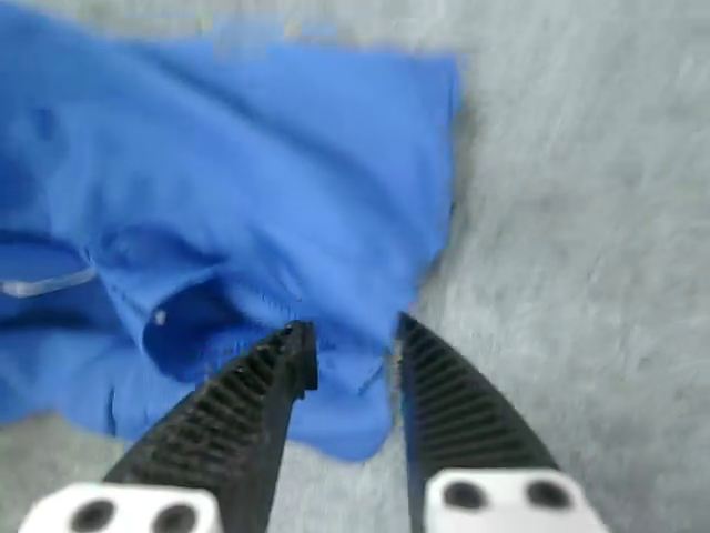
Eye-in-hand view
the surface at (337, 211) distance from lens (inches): 7.0
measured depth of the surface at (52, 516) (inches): 2.7
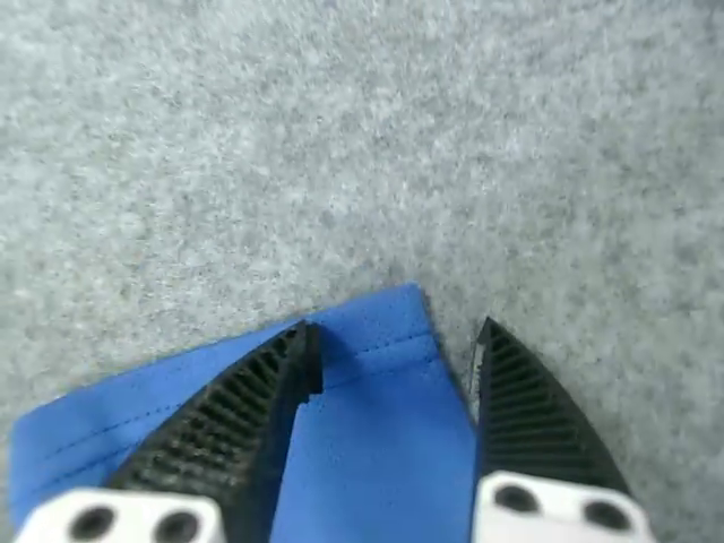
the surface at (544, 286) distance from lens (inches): 4.9
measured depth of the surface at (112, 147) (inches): 5.5
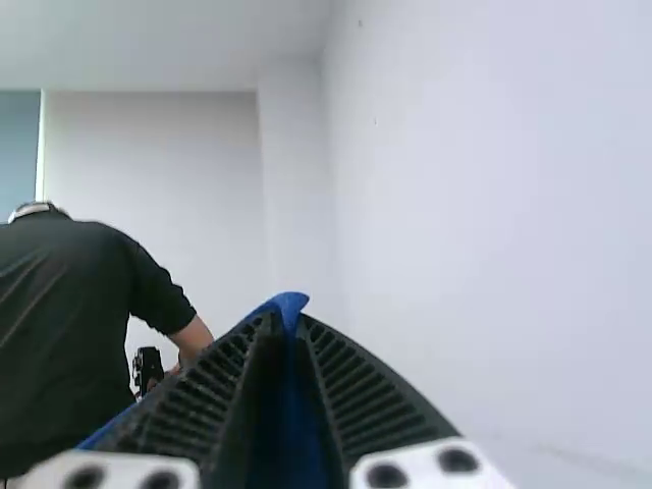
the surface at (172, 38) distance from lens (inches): 44.2
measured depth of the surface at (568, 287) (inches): 16.9
